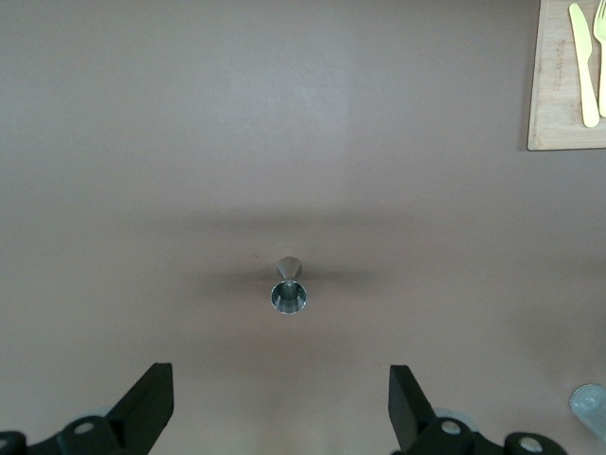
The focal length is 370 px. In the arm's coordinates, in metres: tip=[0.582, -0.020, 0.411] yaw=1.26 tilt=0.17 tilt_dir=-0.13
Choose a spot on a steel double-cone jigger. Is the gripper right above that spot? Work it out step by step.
Steel double-cone jigger: pixel (289, 296)
Going straight down, the gripper lands at: (290, 203)
Error right in the picture ≈ -0.003 m
Error up in the picture ≈ -0.107 m
Picture right, in the arm's axes = (cos(yaw), sin(yaw)) = (cos(1.26), sin(1.26)) = (0.306, 0.952)
Picture up, in the arm's axes = (-sin(yaw), cos(yaw)) = (-0.952, 0.306)
Move = error right · picture right + error up · picture up = -0.003 · (0.306, 0.952) + (-0.107) · (-0.952, 0.306) = (0.101, -0.036) m
Goal = tip + move = (0.582, -0.020) + (0.101, -0.036) = (0.683, -0.056) m
Length of the move = √(0.101² + (-0.036)²) = 0.107 m
Lined up (within 0.02 m)? 0.107 ≥ 0.02, so no
